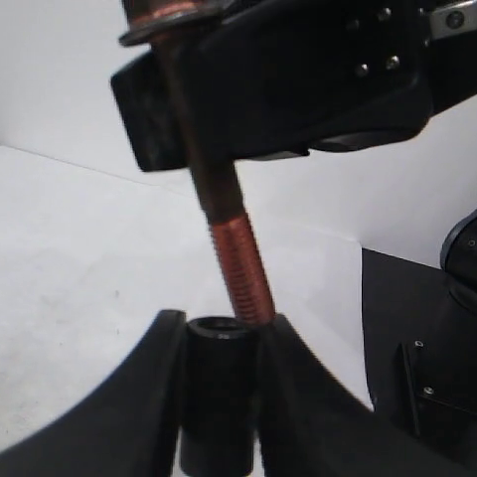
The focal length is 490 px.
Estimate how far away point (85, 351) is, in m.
0.412
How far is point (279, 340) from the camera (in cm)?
10.0
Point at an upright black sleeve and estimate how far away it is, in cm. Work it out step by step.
Location: (219, 398)
Edge pixels: (183, 395), (255, 399)
Size in the image = √((255 - 183)² + (399 - 395)²) = 72 px
True size ≈ 1.6 cm
Depth = focal length × true size / size in the image = 490 × 1.6 / 72 = 10.9 cm
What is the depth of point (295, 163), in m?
0.678
